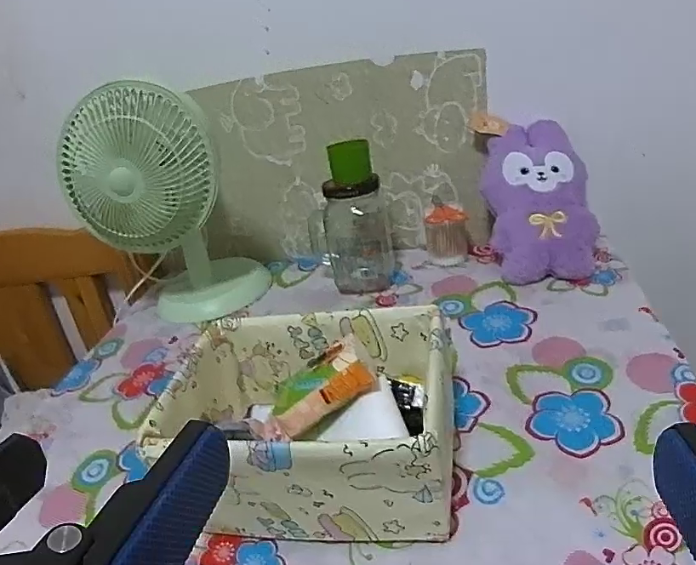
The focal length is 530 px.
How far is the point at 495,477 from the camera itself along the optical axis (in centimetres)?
35.4

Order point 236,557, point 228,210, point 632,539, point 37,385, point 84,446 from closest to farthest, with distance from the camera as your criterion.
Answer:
point 632,539 < point 236,557 < point 84,446 < point 228,210 < point 37,385

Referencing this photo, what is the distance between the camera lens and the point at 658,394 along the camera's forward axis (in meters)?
0.39

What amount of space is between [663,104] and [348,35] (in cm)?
45.9

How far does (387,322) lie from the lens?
41.0cm

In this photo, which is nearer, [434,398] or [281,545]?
[434,398]

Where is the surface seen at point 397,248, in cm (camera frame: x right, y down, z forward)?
(7.5, -5.2, 79.0)

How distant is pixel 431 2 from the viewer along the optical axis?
62.6 cm

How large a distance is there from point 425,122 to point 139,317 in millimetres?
493

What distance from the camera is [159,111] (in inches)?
21.03

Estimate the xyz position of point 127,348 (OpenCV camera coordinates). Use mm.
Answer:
(-295, 85, 648)

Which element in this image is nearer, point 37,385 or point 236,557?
point 236,557

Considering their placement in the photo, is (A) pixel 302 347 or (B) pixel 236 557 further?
(A) pixel 302 347

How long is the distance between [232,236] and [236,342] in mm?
416

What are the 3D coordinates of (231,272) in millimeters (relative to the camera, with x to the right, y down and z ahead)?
(-171, -14, 751)

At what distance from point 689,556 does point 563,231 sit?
1.378 feet

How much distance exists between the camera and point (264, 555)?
1.083 feet

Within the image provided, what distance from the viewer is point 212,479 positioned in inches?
4.11

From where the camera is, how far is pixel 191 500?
0.311 ft

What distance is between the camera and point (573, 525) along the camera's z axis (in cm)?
29.8

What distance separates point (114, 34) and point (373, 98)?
0.44 m

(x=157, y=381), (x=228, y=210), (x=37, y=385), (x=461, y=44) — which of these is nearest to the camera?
(x=157, y=381)

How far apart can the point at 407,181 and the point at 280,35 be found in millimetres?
284
